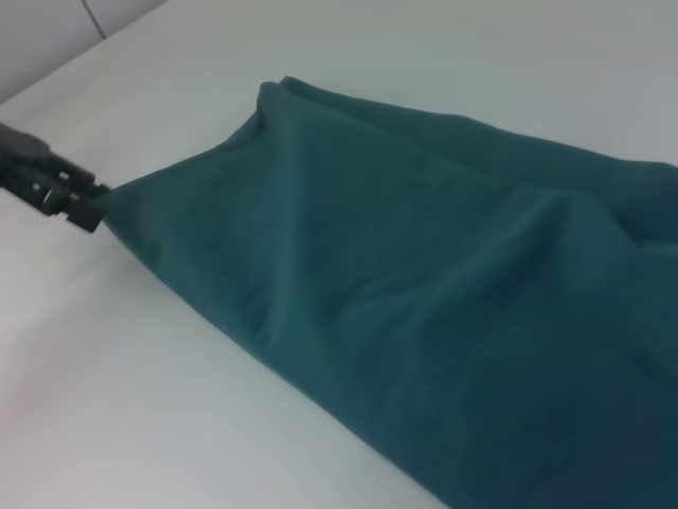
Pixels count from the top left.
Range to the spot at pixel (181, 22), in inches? about 29.3 in
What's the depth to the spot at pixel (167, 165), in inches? about 21.4 in
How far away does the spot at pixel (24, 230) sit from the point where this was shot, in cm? about 54.1 cm
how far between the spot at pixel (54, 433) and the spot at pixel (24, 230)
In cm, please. about 22.5 cm
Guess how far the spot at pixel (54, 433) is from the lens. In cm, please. about 38.1 cm
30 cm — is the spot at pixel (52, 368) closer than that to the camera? nope
